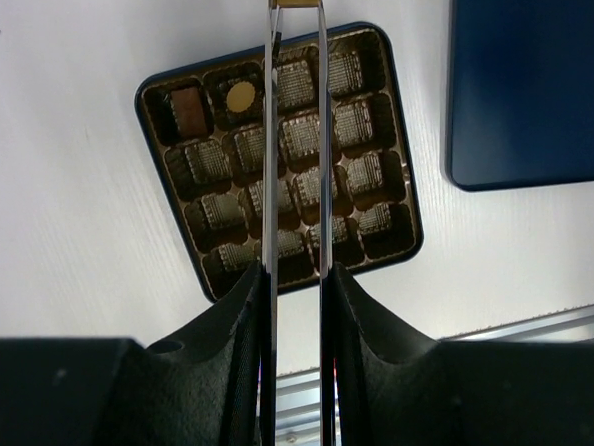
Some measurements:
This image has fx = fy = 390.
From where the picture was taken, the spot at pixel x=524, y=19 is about 32.2 cm away.
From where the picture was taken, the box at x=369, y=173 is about 33.9 cm away.
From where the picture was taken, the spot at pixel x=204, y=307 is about 37.9 cm away.
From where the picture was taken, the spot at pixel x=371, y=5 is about 31.2 cm away.
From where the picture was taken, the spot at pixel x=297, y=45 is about 26.8 cm away.
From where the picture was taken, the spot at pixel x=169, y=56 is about 31.4 cm away.
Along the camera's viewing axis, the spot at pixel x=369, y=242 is 33.9 cm out.
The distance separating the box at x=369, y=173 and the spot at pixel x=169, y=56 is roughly 18.9 cm.
